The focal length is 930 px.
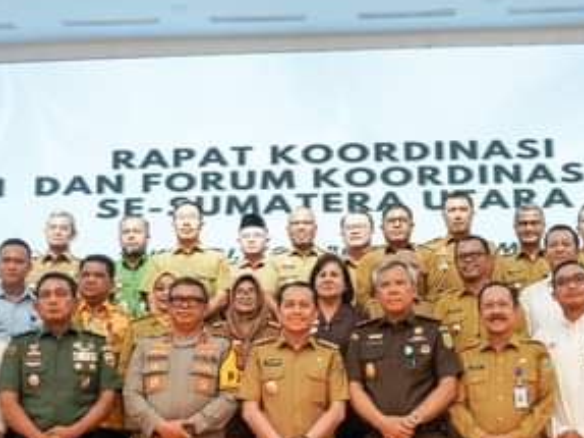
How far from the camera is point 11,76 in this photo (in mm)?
6916

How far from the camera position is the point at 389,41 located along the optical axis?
674 cm

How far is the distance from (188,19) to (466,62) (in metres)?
1.98

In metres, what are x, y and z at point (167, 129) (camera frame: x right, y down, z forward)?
(-0.87, -0.62, 6.66)

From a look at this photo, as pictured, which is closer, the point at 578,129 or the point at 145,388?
the point at 145,388

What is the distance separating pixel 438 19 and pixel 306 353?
378 centimetres

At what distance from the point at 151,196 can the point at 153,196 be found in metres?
0.01

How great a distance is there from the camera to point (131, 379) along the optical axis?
3.54 meters

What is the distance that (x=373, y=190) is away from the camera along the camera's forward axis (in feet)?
21.0

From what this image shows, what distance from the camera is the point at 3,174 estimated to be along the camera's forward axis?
263 inches

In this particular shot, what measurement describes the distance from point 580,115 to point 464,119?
80 centimetres

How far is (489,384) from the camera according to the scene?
3318 millimetres

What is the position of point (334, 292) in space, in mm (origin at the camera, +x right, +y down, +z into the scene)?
(177, 303, 3800)

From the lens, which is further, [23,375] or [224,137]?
[224,137]

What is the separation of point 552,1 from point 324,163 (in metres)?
1.89

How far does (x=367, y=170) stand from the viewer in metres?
6.46

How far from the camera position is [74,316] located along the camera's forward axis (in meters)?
4.06

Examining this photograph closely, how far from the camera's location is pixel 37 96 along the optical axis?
22.5ft

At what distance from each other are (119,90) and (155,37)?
0.48 m

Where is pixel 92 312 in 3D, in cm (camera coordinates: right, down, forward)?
(-90, 43, 423)
